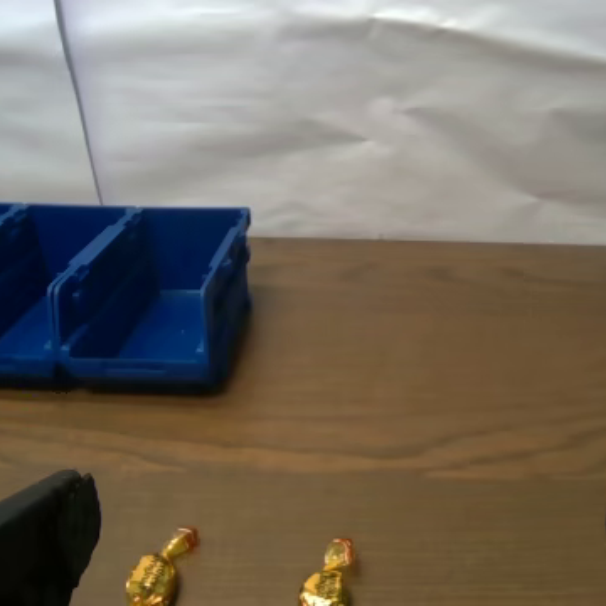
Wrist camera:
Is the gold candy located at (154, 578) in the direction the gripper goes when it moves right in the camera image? no
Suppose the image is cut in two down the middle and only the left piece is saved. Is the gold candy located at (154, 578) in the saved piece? yes
